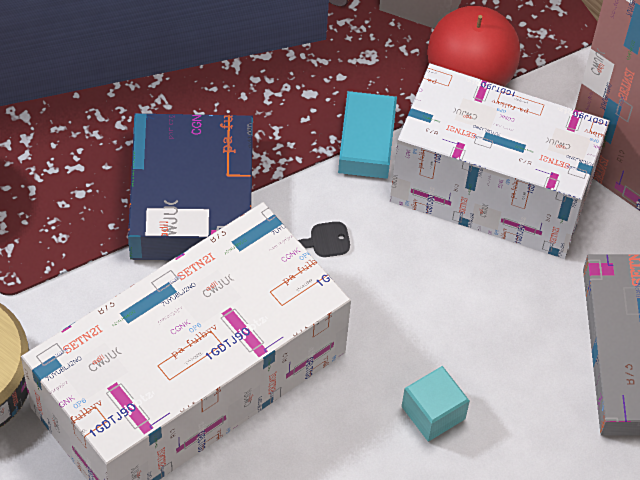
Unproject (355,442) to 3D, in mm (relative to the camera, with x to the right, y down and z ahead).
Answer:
(21, 120, 1180)

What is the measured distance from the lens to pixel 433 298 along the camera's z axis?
1.23m

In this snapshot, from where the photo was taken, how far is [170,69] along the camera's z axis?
4.289ft

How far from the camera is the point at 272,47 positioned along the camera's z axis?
131.8 cm

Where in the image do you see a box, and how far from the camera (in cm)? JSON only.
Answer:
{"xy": [496, 160], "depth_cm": 120.0}

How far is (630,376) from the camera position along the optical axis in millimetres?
1188

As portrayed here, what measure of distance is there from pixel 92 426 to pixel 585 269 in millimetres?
330

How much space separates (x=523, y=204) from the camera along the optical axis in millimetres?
1216

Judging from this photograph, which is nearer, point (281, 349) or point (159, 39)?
point (281, 349)

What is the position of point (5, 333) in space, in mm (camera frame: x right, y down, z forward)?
(-184, 55, 1169)

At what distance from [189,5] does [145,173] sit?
0.365 feet

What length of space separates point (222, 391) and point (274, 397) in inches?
2.62

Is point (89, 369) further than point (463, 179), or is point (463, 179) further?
point (463, 179)

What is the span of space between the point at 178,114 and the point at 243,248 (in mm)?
130

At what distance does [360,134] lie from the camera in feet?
4.16

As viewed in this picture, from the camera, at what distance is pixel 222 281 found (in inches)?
45.50

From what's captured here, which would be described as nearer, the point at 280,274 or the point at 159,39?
the point at 280,274

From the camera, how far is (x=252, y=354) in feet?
3.71

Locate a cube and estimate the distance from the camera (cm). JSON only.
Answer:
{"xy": [435, 403], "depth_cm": 116.5}
